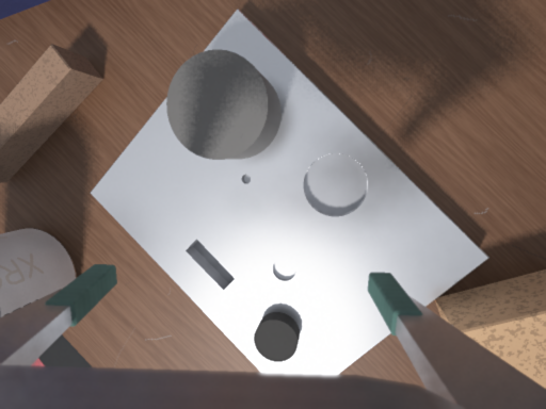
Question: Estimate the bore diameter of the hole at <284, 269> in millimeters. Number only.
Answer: 14

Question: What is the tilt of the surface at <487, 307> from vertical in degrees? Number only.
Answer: 0

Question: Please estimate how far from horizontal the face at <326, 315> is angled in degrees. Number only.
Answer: 0

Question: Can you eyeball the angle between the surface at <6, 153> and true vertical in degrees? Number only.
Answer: 0

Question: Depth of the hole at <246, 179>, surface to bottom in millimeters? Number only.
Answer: 5

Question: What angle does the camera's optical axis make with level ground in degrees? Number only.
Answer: 76

